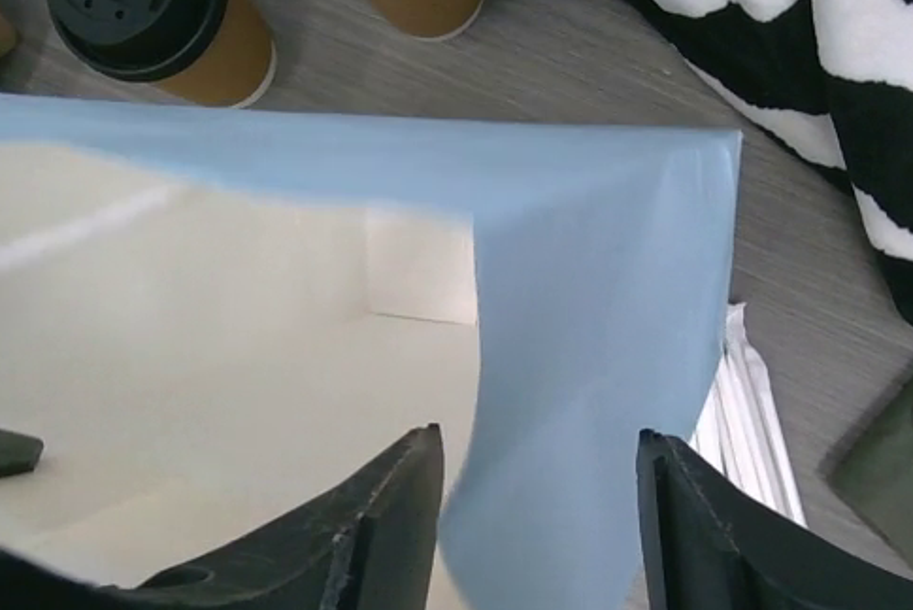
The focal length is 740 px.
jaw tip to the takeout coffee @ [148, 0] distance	0.33 meters
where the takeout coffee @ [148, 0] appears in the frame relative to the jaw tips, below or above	above
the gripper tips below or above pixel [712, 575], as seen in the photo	above
